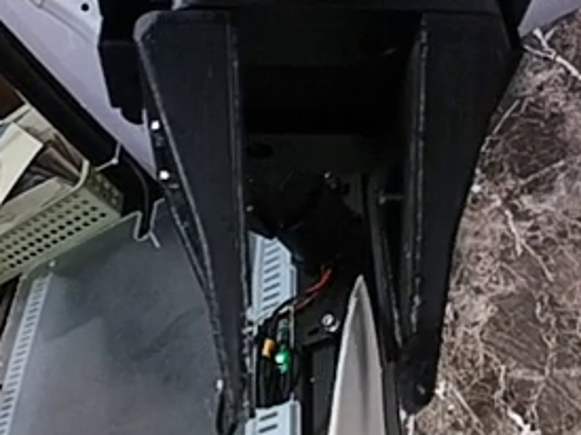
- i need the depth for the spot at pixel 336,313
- 56.5 cm.
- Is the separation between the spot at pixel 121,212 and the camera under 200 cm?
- Yes.
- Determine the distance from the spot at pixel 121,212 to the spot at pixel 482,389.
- 54.1 cm.
